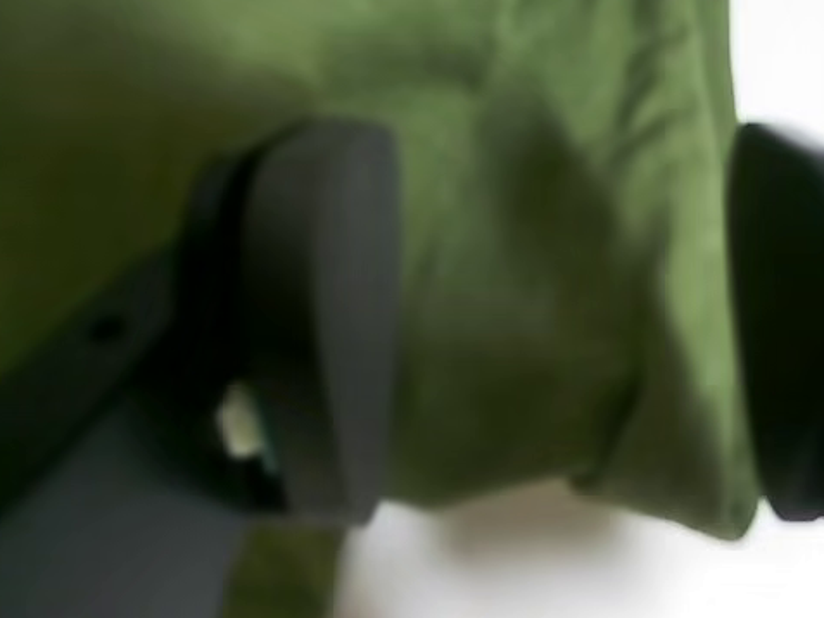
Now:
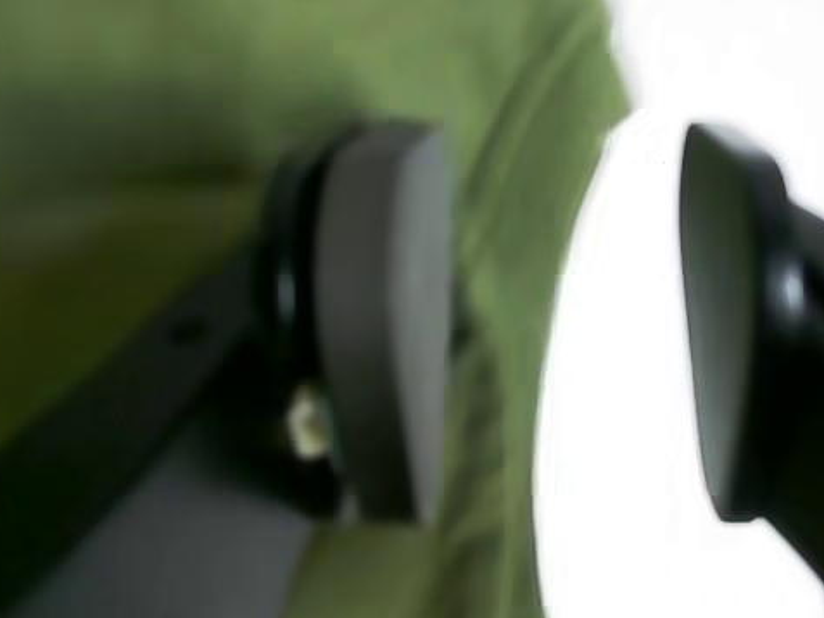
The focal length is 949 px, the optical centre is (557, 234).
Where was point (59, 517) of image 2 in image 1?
on the gripper
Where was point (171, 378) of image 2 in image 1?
on the gripper
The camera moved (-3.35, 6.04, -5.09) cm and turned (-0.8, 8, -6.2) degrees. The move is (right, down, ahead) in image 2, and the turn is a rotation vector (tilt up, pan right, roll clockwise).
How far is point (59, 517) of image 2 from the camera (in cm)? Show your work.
In image 1: it moves with the camera, so can't triangulate
Estimated depth ≈ 6.2 cm
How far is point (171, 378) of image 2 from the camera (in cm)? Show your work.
In image 1: it moves with the camera, so can't triangulate
Estimated depth ≈ 7.7 cm
